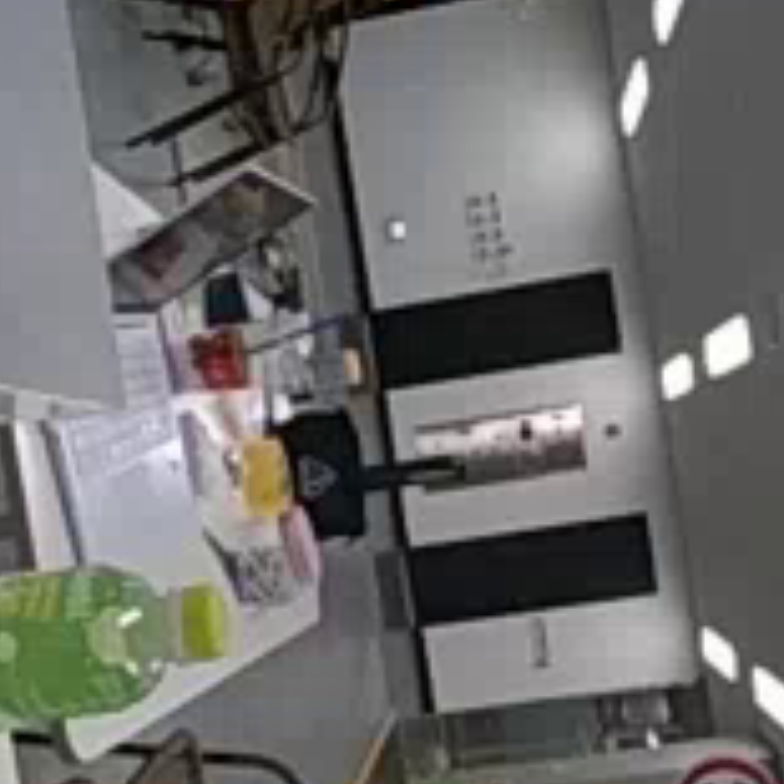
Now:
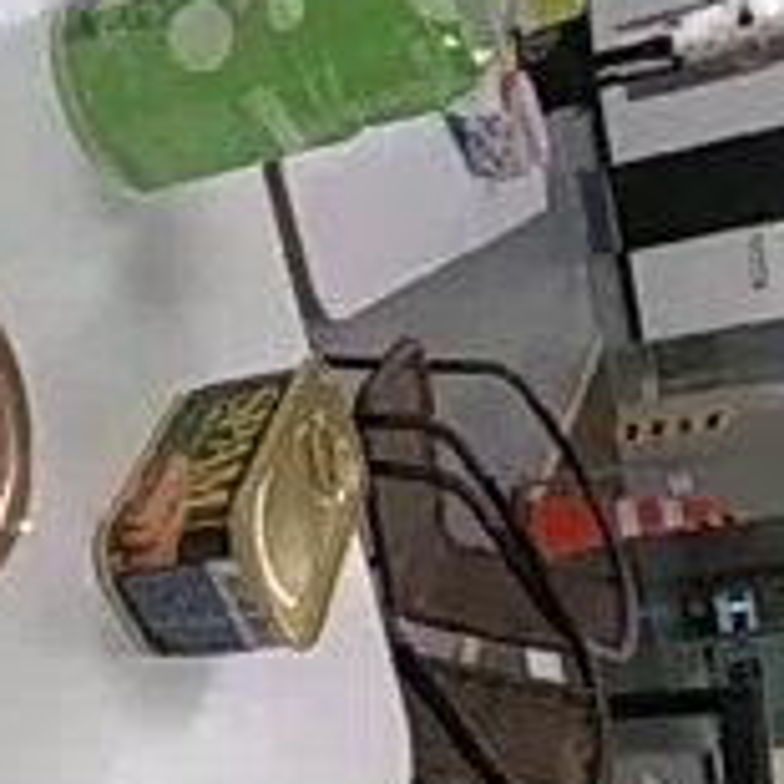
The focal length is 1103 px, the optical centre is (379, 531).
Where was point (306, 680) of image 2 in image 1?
out of view
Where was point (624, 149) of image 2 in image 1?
[420, 534]
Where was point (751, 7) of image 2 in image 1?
[530, 424]
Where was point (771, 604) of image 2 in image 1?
out of view
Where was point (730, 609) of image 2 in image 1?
out of view
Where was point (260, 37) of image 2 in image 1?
out of view
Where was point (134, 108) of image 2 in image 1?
out of view
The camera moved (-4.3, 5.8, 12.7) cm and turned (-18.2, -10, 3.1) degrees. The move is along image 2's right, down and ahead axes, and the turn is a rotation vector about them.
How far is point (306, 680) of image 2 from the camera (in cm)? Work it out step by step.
Match in image 1: out of view, so can't triangulate
Depth: about 43.8 cm
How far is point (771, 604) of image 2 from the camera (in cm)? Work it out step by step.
Match in image 1: out of view, so can't triangulate
Depth: about 804.0 cm
